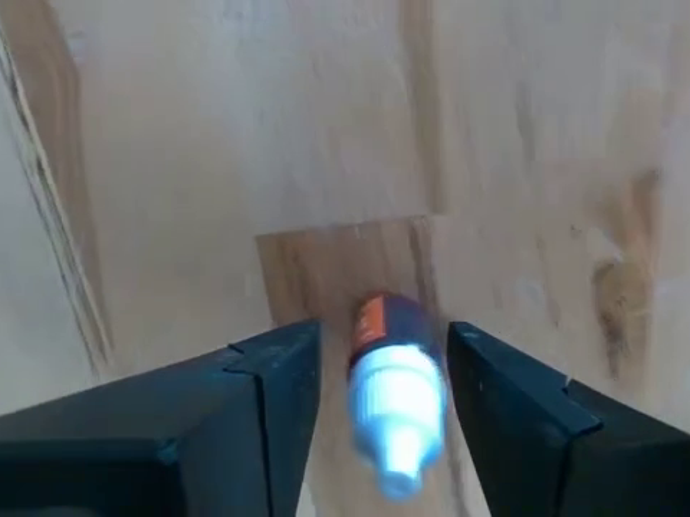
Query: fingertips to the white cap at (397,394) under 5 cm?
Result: yep
